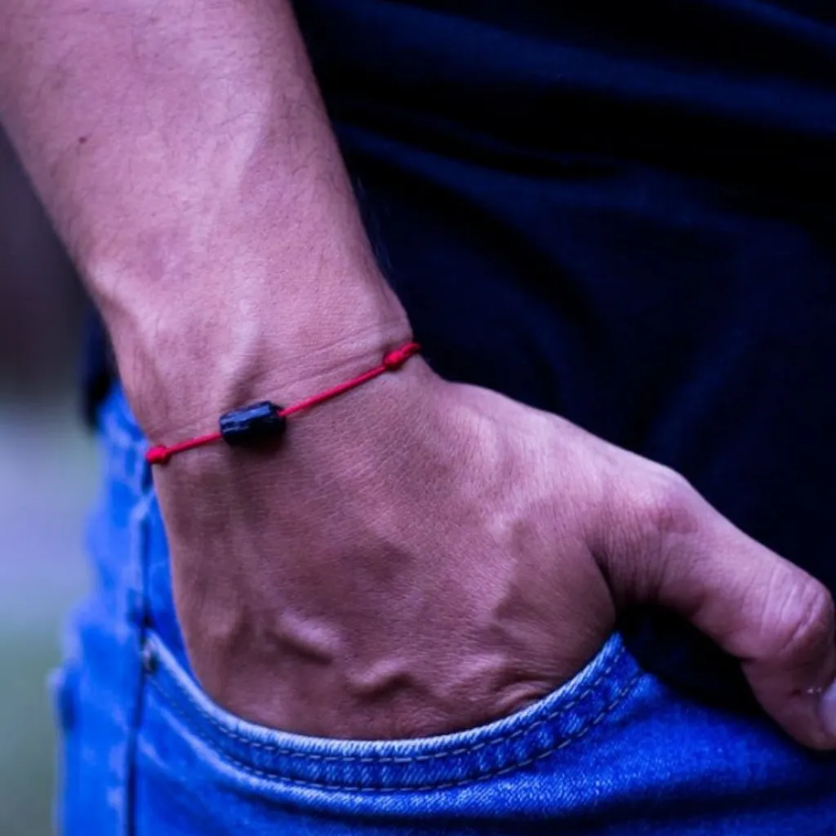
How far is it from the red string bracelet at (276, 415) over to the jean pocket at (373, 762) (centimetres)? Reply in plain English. The real-world distance between the red string bracelet at (276, 415) and the jean pocket at (373, 762) is approximately 8.1 centimetres.
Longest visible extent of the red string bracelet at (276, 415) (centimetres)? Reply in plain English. The actual length of the red string bracelet at (276, 415) is close to 6.4 centimetres.
